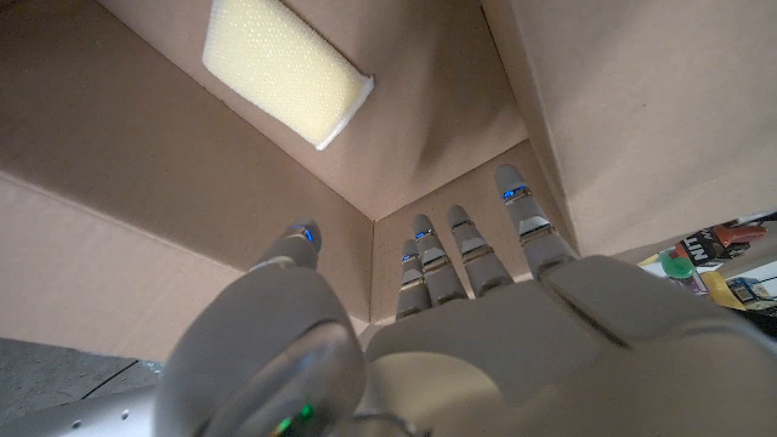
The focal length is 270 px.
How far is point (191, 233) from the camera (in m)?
0.180
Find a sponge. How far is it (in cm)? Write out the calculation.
Pixel: (288, 67)
Edges: (249, 101), (309, 25)
Size in the image = √((309 - 249)² + (101 - 25)²) = 97 px
Real size ≈ 7.7 cm
Distance = focal length · real size / size in the image = 270 · 7.7 / 97 = 21.4 cm
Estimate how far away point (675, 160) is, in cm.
12.2
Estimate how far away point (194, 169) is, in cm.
19.6
